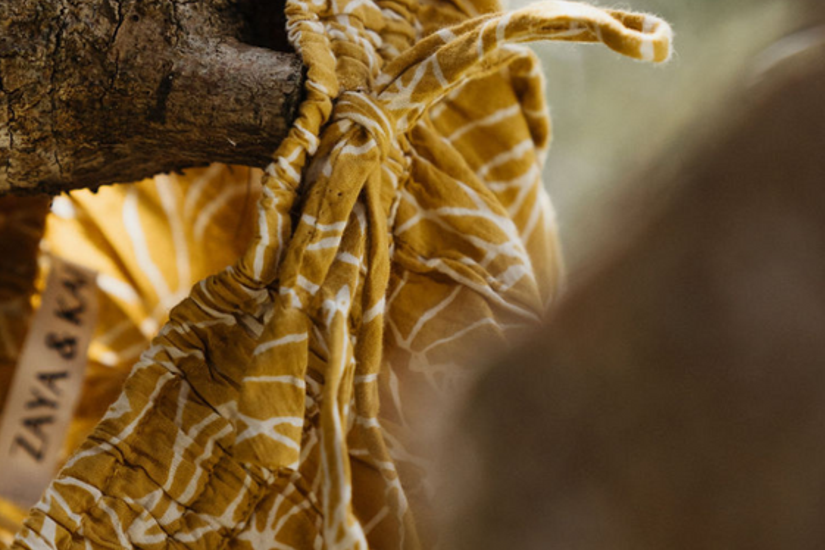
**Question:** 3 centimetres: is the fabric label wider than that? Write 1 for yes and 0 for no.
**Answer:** 0

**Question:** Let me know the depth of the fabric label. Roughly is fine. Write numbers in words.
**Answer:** Twenty-nine centimetres.

